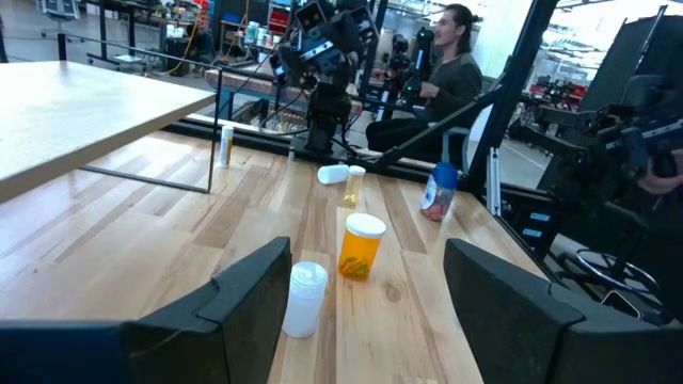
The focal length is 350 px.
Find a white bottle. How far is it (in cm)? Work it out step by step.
Pixel: (306, 281)
Endpoints: (299, 337), (311, 261)
Apparent span = √((311 - 299)² + (337 - 261)²) = 77 px
Physical span ≈ 6.9 cm
Depth = focal length × physical span / apparent span = 350 × 6.9 / 77 = 31.4 cm
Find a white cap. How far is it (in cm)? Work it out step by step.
Pixel: (366, 225)
Endpoints: (346, 225), (384, 225)
Apparent span = 384 - 346 = 38 px
Physical span ≈ 4.4 cm
Depth = focal length × physical span / apparent span = 350 × 4.4 / 38 = 40.5 cm
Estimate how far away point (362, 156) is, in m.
0.79
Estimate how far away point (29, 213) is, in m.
0.38
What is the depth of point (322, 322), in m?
0.33
